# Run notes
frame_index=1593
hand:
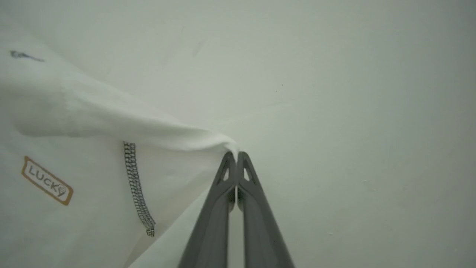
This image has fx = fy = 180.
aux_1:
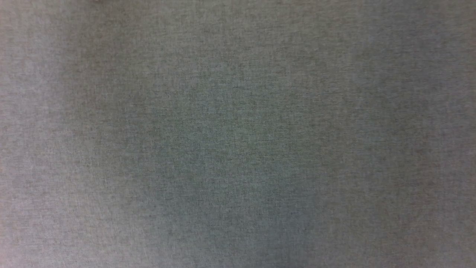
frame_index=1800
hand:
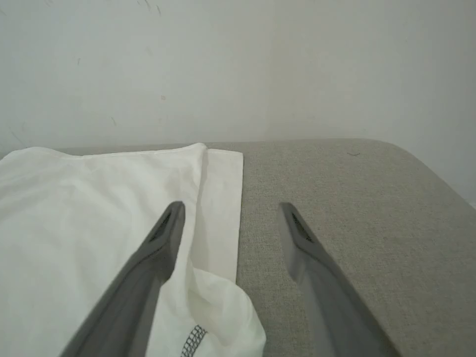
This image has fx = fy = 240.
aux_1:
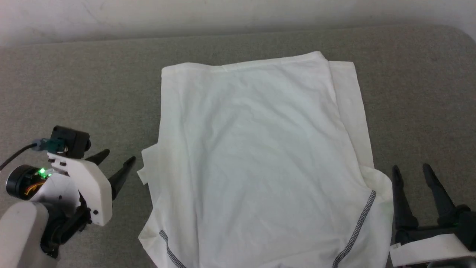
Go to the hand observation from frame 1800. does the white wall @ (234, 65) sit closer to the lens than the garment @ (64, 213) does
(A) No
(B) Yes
A
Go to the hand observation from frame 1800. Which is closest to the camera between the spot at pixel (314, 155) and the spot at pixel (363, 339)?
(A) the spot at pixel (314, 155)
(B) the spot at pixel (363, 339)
B
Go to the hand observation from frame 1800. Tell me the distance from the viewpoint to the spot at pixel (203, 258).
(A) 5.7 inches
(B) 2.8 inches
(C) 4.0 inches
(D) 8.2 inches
D
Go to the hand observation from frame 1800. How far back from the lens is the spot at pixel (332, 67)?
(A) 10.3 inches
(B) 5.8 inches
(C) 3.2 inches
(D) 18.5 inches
D
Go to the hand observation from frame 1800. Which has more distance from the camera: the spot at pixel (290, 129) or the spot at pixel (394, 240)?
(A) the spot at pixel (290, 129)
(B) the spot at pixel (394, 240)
A
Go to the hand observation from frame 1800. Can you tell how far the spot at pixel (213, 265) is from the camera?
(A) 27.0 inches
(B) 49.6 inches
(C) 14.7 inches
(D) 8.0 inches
D
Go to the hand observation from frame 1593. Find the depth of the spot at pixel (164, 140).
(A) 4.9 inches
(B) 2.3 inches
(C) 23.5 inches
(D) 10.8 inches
A
